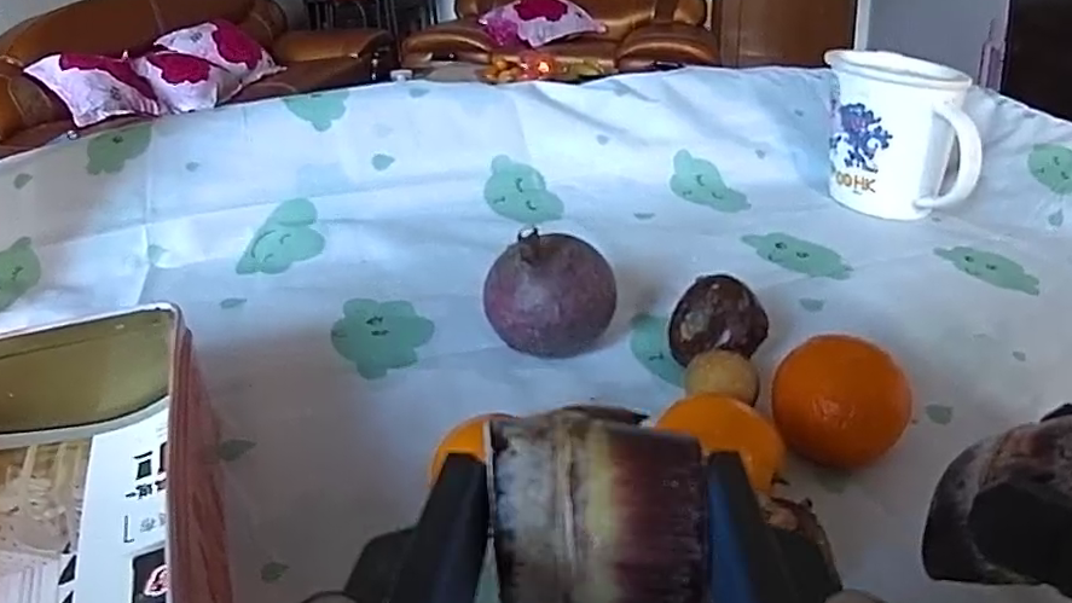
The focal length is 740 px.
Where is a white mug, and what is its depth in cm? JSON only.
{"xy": [898, 122], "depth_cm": 41.9}
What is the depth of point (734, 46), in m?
4.21
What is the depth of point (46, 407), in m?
0.23
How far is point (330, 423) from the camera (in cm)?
25.1
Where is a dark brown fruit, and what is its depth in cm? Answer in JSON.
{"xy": [717, 313], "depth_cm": 27.7}
